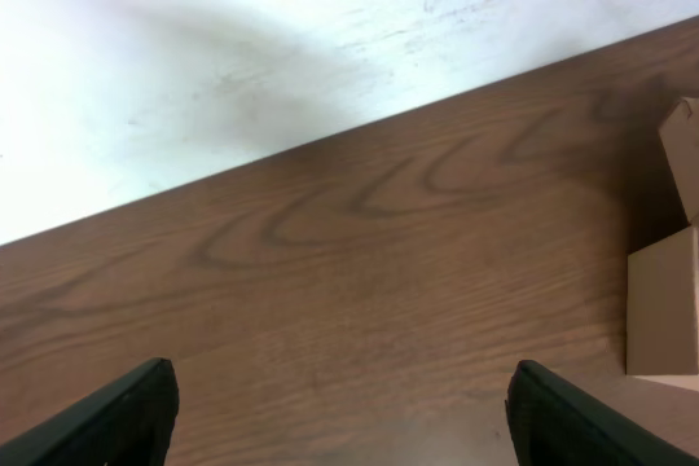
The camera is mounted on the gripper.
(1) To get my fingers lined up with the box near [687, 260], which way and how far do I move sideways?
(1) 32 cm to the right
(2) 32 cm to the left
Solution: (1)
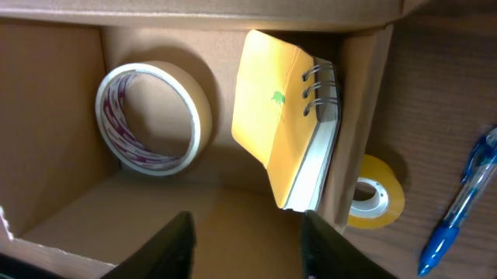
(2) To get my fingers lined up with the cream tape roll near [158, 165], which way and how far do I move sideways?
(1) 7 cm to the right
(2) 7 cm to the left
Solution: (2)
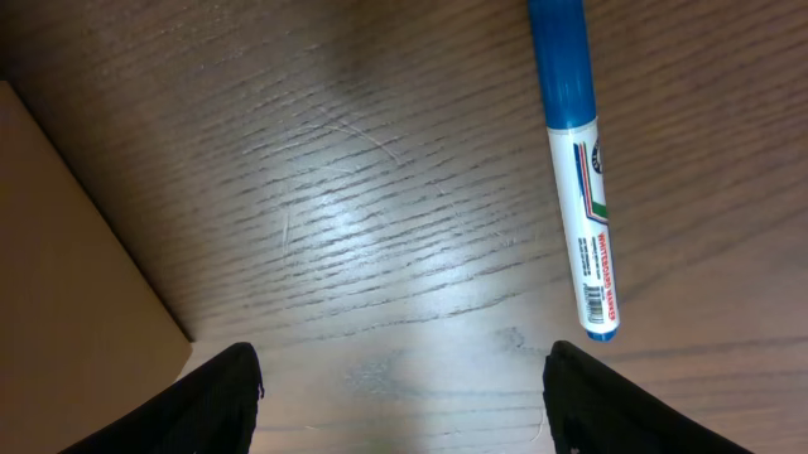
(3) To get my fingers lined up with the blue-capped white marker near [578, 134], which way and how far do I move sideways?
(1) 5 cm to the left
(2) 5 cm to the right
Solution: (2)
